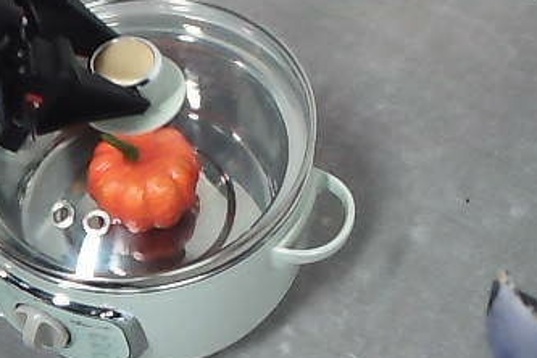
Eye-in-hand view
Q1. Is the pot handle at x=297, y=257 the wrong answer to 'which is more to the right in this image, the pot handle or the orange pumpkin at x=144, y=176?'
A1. no

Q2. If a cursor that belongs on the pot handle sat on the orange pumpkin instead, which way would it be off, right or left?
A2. left

